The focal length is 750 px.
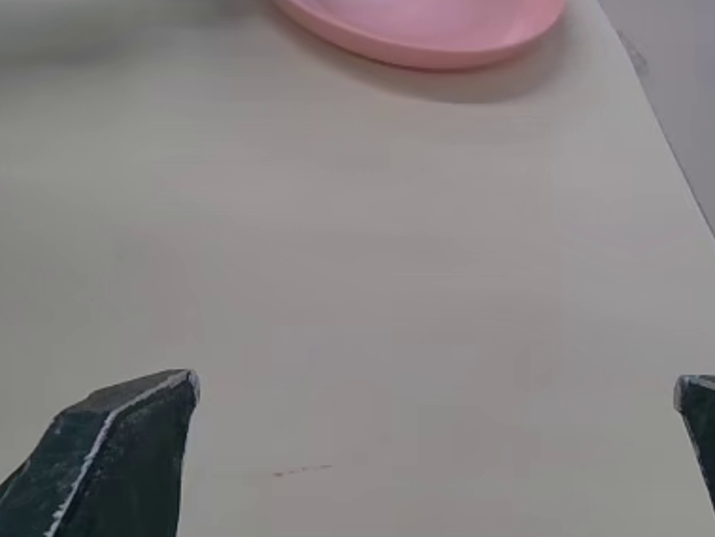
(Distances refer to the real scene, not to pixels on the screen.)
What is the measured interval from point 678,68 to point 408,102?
21.0 centimetres

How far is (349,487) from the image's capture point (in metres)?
0.259

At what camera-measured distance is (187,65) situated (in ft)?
1.266

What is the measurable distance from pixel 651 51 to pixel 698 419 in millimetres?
460

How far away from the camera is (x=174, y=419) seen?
0.090 metres

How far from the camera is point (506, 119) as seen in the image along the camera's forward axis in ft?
1.355

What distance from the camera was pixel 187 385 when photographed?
9.9 cm

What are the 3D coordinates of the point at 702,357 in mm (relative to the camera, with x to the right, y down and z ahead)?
(157, 40, 331)

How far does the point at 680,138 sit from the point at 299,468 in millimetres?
316

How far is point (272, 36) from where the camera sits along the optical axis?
1.352ft

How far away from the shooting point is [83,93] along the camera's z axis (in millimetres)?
362

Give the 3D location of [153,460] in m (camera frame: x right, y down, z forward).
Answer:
(-0.023, 0.021, 0.082)

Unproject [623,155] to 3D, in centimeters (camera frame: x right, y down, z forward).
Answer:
(14.9, -6.3, 41.6)

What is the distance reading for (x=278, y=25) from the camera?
42.0 cm

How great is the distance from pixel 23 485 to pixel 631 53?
1.636 ft

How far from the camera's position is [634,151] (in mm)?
422
